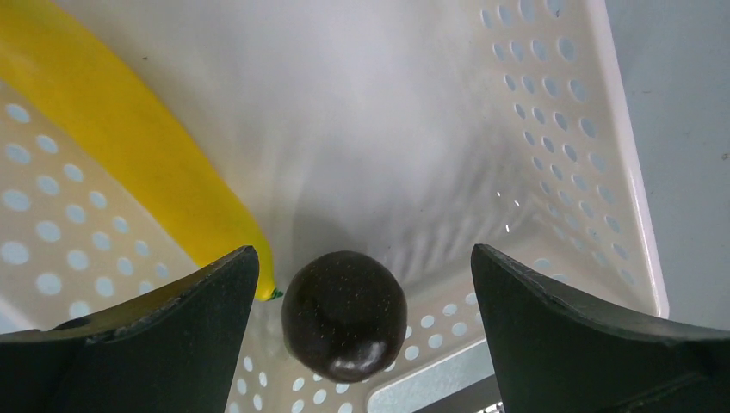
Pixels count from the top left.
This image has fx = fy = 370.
<question>As the camera sees it, on which side, right or left, is the yellow fruit at pixel (59, 66) free to be touched without a sideways swipe also catching the dark purple fruit at pixel (343, 307)?</question>
<answer>left</answer>
<question>If the camera image were mistakenly flipped horizontally, would the yellow fruit at pixel (59, 66) appear to the right or left of the gripper?</question>
<answer>right</answer>
<question>Plotting raw top-origin pixel (x, y) centers on a standard y-up chart, which point sits nearer the chart's top, the dark purple fruit at pixel (343, 307) or the yellow fruit at pixel (59, 66)?</question>
<answer>the dark purple fruit</answer>
<question>Discarding the one that sits higher in the picture, which of the yellow fruit at pixel (59, 66) or the dark purple fruit at pixel (343, 307) is kept?</question>
<answer>the dark purple fruit</answer>
